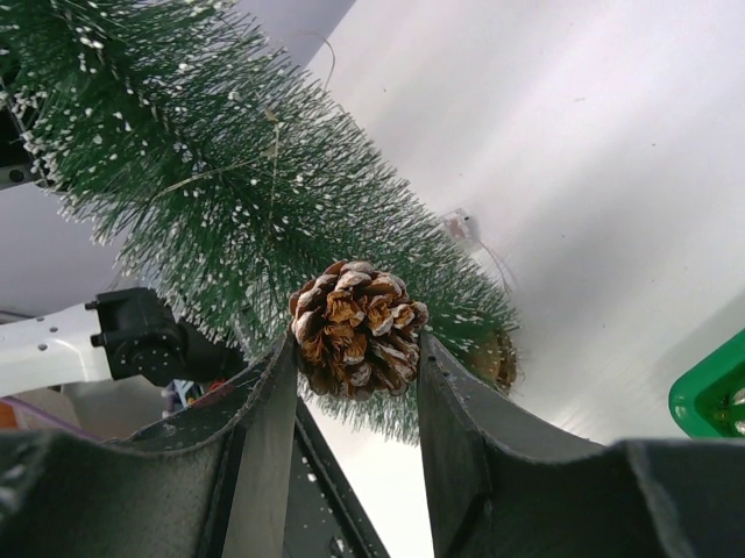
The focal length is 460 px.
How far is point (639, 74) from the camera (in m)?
0.361
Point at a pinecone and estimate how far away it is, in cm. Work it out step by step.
Location: (357, 322)
Edge pixels: (359, 262), (359, 399)
Apparent span = 399 - 262 = 137 px
Physical span: about 4.0 cm
Depth = focal length * physical span / apparent span = 460 * 4.0 / 137 = 13.4 cm
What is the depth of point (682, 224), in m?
0.316
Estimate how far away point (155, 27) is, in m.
0.141
